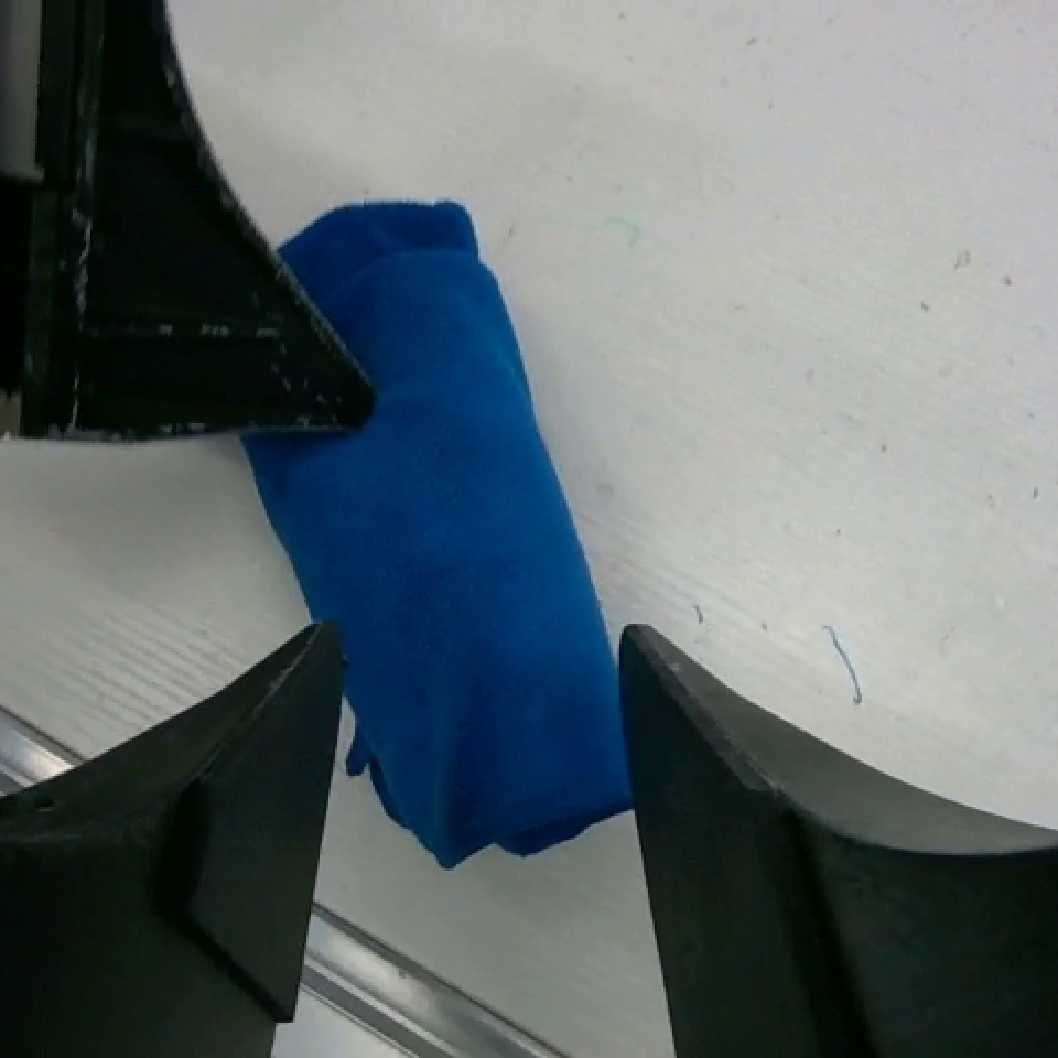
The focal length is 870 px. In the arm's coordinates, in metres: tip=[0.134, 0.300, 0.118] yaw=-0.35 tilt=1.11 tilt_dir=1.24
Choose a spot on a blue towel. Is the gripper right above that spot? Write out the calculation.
Blue towel: at (428, 534)
Where the gripper would land: (489, 670)
Error right in the picture ≈ -0.015 m
Error up in the picture ≈ 0.032 m
Picture right, in the arm's axes = (cos(yaw), sin(yaw)) = (cos(-0.35), sin(-0.35)) = (0.939, -0.343)
Picture up, in the arm's axes = (-sin(yaw), cos(yaw)) = (0.343, 0.939)
Move = error right × picture right + error up × picture up = -0.015 × (0.939, -0.343) + 0.032 × (0.343, 0.939) = (-0.003, 0.035) m
Goal = tip + move = (0.134, 0.300) + (-0.003, 0.035) = (0.131, 0.335) m
Distance to move = √((-0.003)² + 0.035²) = 0.035 m
Lined up (within 0.02 m)? 0.035 ≥ 0.02, so no
